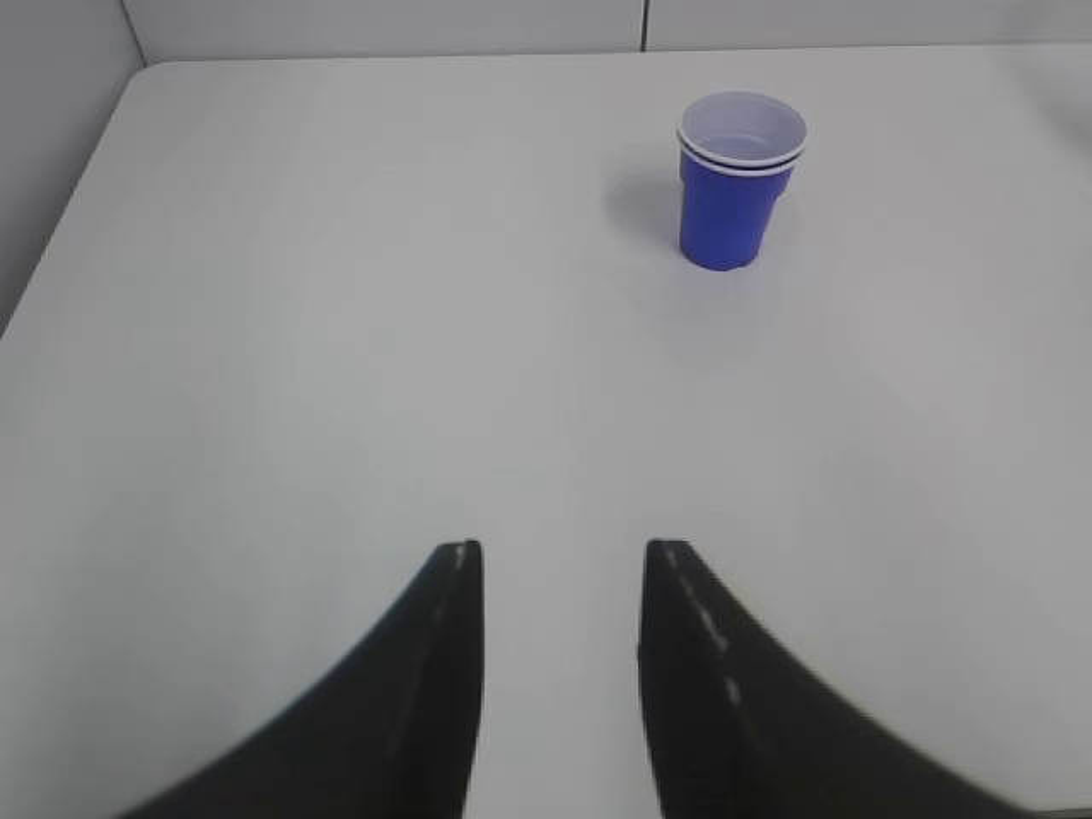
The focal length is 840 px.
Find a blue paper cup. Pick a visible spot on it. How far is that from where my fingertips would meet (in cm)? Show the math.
Where the fingertips would meet: pixel (562, 602), depth ≈ 12.0 cm
Blue paper cup: pixel (741, 137), depth ≈ 51.2 cm
Forward = object depth − fingertip depth = 51.2 − 12.0 = 39.2 cm
Right of the fingertips ≈ 11.6 cm
Down from the fingertips ≈ -18.0 cm
Total distance = √(forward² + right² + down²) = √(39.2² + 11.6² + (-18.0)²) = 44.7 cm
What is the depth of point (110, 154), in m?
0.598
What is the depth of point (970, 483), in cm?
42.0
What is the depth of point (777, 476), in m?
0.422
